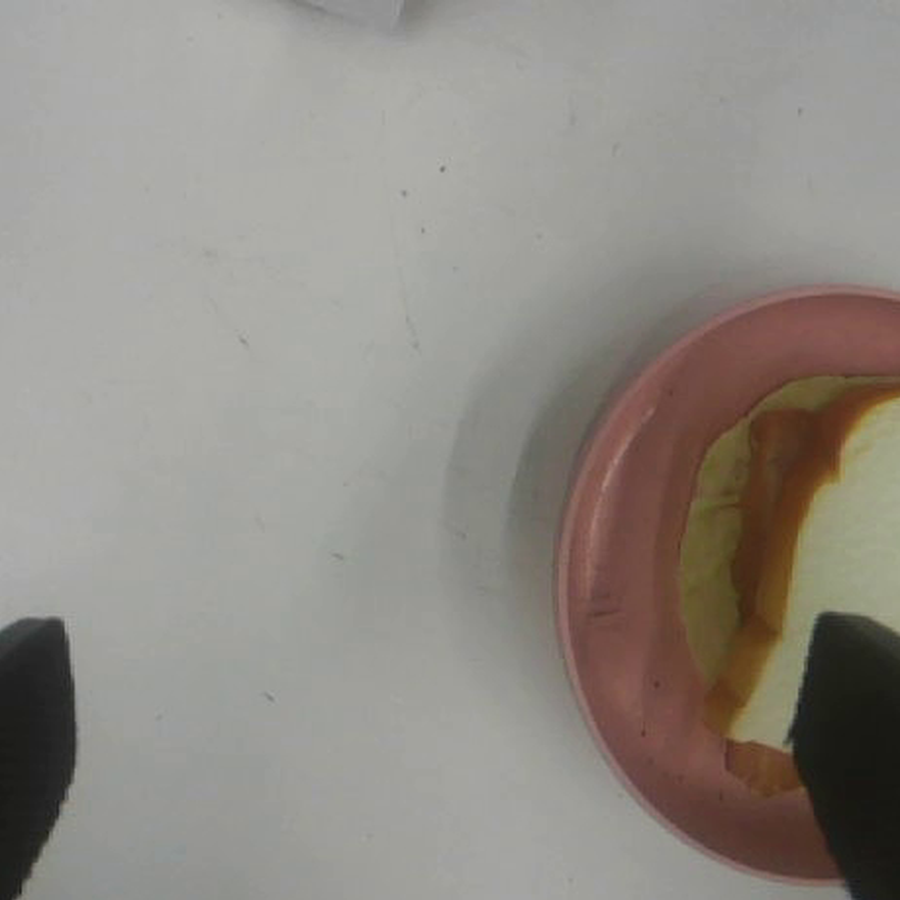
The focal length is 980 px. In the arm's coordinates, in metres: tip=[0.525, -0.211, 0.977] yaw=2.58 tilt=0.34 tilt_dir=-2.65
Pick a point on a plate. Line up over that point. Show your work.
Plate: pixel (614, 587)
Spot straight below the gripper: (312, 473)
Gap right in the image ≈ 0.107 m
Gap up in the image ≈ -0.041 m
Image right, in the arm's axes = (cos(yaw), sin(yaw)) = (cos(2.58), sin(2.58)) = (-0.846, 0.533)
Image up, in the arm's axes = (-sin(yaw), cos(yaw)) = (-0.533, -0.846)
Move = gap right × image right + gap up × image up = 0.107 × (-0.846, 0.533) + (-0.041) × (-0.533, -0.846) = (-0.069, 0.092) m
Goal = tip + move = (0.525, -0.211) + (-0.069, 0.092) = (0.456, -0.119) m
Length of the move = √((-0.069)² + 0.092²) = 0.115 m
Lined up to begin with (within 0.02 m)? 0.115 ≥ 0.02, so no
